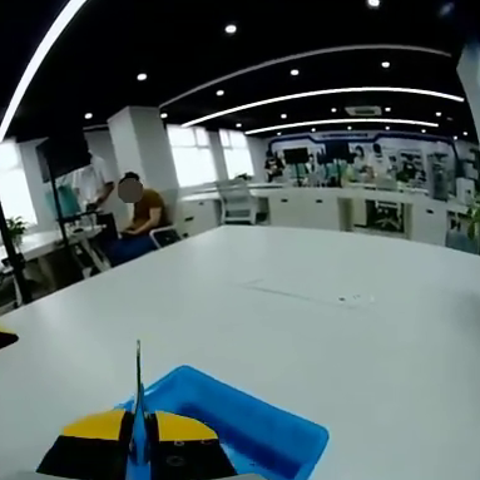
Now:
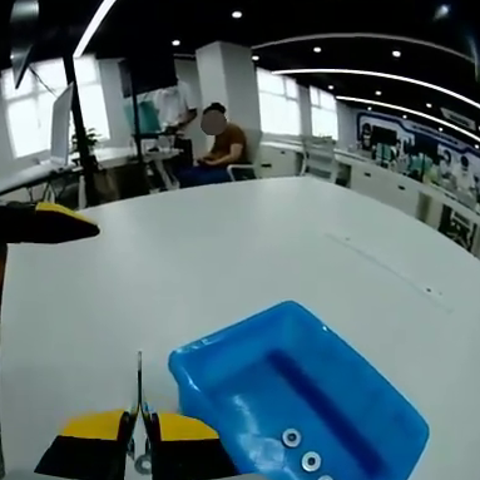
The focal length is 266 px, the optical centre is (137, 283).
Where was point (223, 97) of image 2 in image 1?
[138, 161]
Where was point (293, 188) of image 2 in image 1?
[211, 244]
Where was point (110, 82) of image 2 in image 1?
[31, 166]
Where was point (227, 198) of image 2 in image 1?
[149, 272]
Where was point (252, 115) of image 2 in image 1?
[168, 173]
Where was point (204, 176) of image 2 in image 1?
[129, 247]
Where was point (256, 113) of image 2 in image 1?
[171, 169]
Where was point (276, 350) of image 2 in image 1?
[186, 403]
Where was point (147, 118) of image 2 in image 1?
[67, 201]
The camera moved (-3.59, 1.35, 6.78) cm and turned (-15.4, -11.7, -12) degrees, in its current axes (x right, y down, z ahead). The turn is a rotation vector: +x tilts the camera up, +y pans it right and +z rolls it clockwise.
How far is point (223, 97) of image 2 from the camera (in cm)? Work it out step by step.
Match in image 1: (138, 161)
Lens distortion: too large to triangulate
Estimated depth ≈ 286.5 cm
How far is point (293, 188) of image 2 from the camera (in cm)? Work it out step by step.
Match in image 1: (211, 244)
Lens distortion: too large to triangulate
Estimated depth ≈ 71.0 cm
